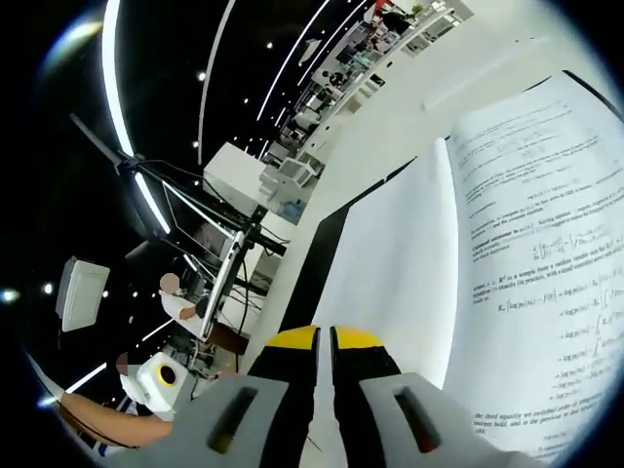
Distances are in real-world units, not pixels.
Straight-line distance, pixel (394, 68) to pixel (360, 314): 2288 mm.
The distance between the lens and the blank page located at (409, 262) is 151 mm.
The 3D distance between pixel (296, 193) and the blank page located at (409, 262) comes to 3572 mm.
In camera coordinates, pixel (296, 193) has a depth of 3594 mm.
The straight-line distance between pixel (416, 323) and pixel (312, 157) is 3162 mm.
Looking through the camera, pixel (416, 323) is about 115 mm away.
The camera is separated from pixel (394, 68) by 1440 mm.
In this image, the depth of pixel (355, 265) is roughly 228 mm.
